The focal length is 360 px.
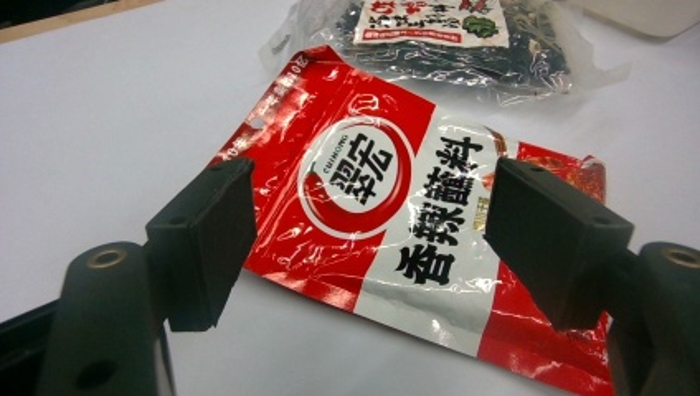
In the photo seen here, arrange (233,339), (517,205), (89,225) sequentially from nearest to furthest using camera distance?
(517,205), (233,339), (89,225)

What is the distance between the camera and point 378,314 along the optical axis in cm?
16.6

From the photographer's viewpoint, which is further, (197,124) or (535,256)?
(197,124)

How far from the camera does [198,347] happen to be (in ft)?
0.53

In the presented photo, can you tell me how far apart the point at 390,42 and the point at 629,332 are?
26.1cm

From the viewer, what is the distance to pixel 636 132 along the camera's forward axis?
25.7 cm

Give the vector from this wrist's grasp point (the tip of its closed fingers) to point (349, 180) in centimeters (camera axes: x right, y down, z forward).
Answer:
(-0.5, -0.5, 9.8)

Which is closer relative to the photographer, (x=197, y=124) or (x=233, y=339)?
(x=233, y=339)

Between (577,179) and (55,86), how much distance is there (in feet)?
1.22

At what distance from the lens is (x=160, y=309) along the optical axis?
6.7 cm

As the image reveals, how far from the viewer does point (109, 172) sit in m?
0.22

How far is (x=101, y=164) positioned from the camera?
0.23 meters

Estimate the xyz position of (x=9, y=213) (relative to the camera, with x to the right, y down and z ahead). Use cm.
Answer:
(-19.4, 0.9, 20.3)

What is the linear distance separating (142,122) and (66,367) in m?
0.24

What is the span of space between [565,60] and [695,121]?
0.10 metres

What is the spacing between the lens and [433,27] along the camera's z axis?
11.42 inches

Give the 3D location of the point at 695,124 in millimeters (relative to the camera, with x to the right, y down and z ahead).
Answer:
(257, -55, 265)

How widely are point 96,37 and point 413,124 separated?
0.983 feet

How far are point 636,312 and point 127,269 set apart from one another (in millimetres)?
95

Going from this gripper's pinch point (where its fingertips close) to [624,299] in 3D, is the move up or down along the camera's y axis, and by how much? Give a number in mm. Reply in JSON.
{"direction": "down", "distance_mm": 24}

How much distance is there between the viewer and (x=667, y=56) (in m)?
0.32

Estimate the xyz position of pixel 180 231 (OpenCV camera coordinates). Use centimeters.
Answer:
(-3.4, 0.7, 7.1)

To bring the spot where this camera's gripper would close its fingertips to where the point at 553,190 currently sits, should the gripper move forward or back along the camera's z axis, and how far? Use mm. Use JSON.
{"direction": "back", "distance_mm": 21}

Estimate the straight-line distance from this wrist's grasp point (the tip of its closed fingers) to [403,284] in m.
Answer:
0.08

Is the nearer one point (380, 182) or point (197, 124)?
point (380, 182)

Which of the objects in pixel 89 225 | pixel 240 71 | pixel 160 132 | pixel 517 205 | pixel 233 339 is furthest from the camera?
pixel 240 71

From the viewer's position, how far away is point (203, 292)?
0.08 m
